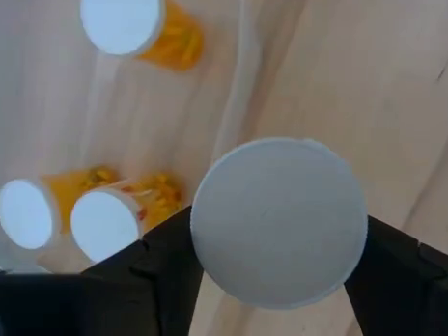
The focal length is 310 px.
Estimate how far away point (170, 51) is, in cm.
18.7
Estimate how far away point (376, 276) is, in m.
0.076
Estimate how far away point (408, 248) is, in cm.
7.2
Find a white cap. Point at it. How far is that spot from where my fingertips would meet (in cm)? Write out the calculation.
Where the fingertips would meet: at (275, 220), depth ~ 11.0 cm
White cap: at (279, 213), depth ~ 8.1 cm
Ahead = object depth - fingertip depth = 8.1 - 11.0 = -2.9 cm
Right of the fingertips ~ -0.2 cm
Down from the fingertips ~ -0.7 cm
Total distance = sqrt(ahead**2 + right**2 + down**2) = sqrt((-2.9)**2 + (-0.2)**2 + (-0.7)**2) = 3.0 cm
